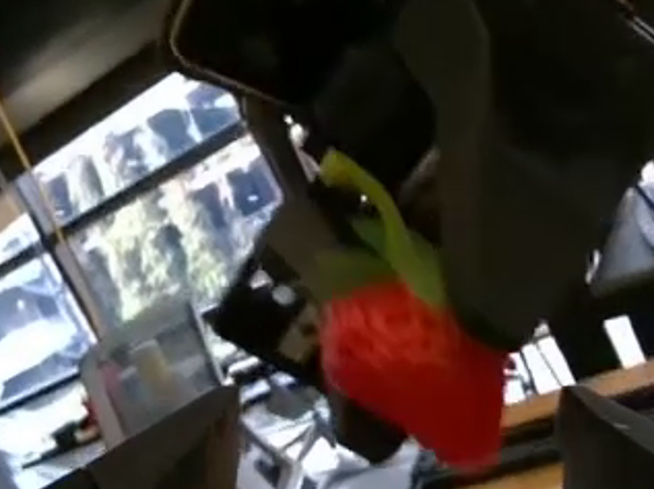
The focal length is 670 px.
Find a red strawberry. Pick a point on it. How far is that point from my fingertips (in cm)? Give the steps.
Where the fingertips would meet: at (404, 418), depth ≈ 11.0 cm
Red strawberry: at (407, 364), depth ≈ 11.2 cm
Forward = object depth - fingertip depth = 11.2 - 11.0 = 0.2 cm
Right of the fingertips ≈ 0.1 cm
Down from the fingertips ≈ -0.9 cm
Straight-line distance = sqrt(forward^2 + right^2 + down^2) = sqrt(0.2^2 + 0.1^2 + (-0.9)^2) = 0.9 cm
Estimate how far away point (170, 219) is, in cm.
371.8
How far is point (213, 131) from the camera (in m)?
3.52
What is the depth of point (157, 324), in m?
1.62
